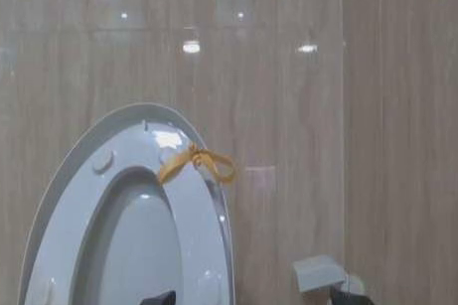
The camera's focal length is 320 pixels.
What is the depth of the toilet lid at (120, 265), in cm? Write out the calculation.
Physical size: about 38.9 cm
Edges: (23, 265), (231, 265)
Size in the image = 231 - 23 = 208 px
Depth = focal length * physical size / size in the image = 320 * 38.9 / 208 = 59.8 cm
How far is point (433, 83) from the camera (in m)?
0.47
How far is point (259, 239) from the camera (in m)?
0.91
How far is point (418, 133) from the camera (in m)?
0.51
